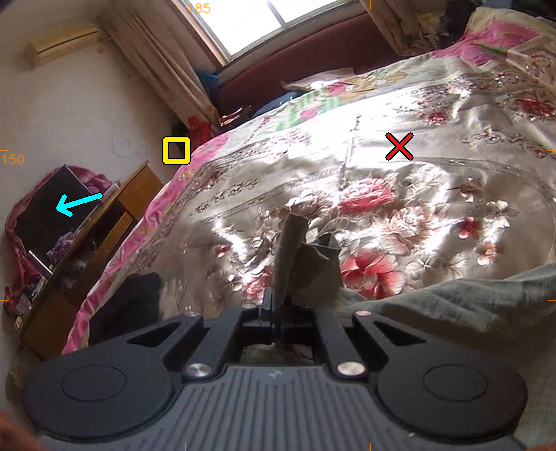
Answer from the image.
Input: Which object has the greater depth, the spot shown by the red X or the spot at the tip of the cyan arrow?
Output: The spot at the tip of the cyan arrow
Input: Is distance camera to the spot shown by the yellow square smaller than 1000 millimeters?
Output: No
